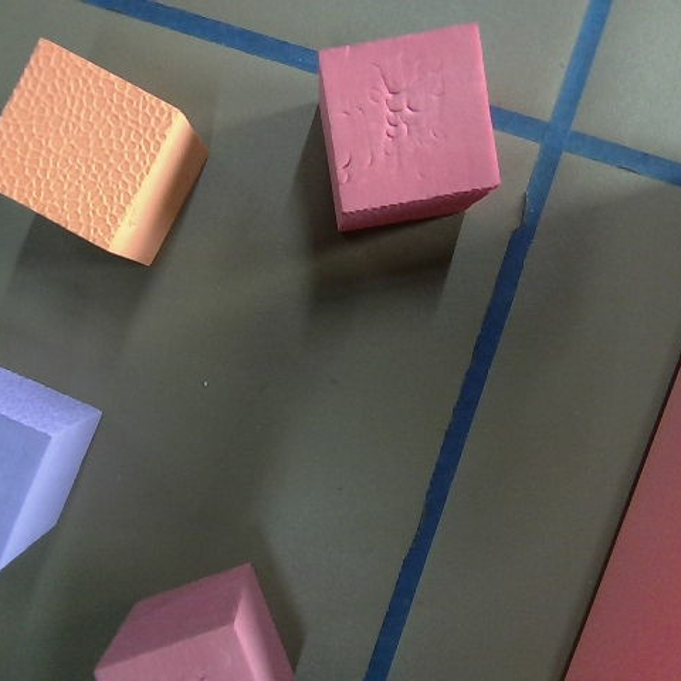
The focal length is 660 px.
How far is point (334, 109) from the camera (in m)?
0.246
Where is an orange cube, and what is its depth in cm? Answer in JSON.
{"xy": [92, 152], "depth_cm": 24.7}
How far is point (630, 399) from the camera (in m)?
0.302
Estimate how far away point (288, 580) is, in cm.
31.0
